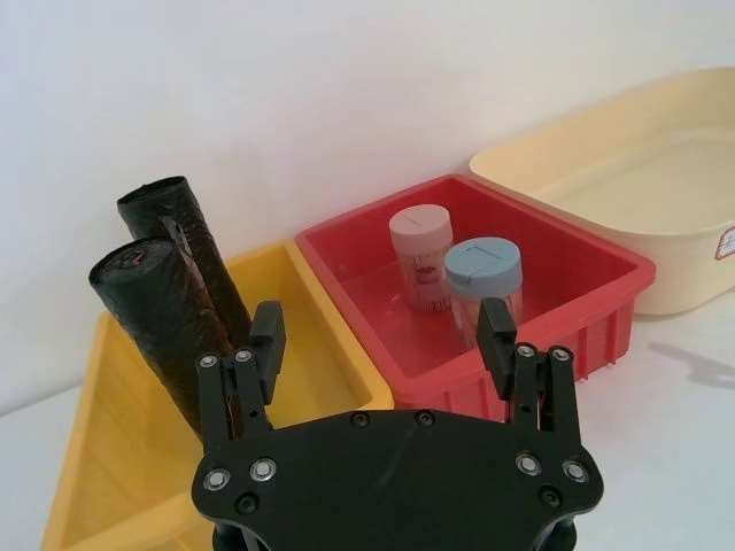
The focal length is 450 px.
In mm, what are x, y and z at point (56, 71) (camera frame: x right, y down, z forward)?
(-227, -151, 328)

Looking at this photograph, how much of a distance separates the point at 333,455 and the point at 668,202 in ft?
1.754

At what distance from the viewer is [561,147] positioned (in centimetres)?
54.0

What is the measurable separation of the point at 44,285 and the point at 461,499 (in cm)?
43.4

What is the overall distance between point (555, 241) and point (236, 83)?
295 mm

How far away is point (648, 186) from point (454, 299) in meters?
0.361

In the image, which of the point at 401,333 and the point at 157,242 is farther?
the point at 401,333

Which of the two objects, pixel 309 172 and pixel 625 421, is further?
pixel 309 172

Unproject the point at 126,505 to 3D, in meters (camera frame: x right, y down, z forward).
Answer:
(-0.147, 0.141, 0.275)

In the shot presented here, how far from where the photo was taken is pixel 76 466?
25.7 centimetres

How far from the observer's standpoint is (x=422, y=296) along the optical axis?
15.95 inches

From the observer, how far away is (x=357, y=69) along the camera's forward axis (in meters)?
0.416

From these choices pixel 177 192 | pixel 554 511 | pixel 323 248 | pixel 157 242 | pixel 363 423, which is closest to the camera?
pixel 554 511

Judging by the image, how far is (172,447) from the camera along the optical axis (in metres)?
0.346

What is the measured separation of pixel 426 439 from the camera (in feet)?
0.377

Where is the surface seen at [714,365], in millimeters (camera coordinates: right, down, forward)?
(245, 62, 314)

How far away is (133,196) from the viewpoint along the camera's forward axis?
329 millimetres

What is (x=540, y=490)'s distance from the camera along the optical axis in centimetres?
10.5

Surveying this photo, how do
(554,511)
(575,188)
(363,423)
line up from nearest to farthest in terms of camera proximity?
(554,511) < (363,423) < (575,188)

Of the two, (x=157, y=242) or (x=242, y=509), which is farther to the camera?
(x=157, y=242)

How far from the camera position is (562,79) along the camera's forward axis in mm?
516

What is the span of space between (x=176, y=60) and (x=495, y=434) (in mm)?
367

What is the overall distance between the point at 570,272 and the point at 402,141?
210 mm
